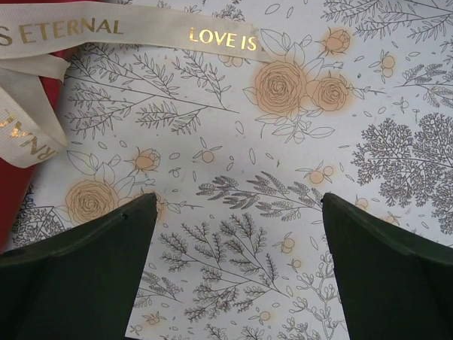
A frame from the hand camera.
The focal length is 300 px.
**Question:** Gust hitting the cream ribbon located at x=35, y=31 on its centre-facing side: would it move left or right in the photo?
**Answer:** left

**Question:** If you stood in front of the camera looking at it, would the cream ribbon located at x=35, y=31 be on your left?
**Answer:** no

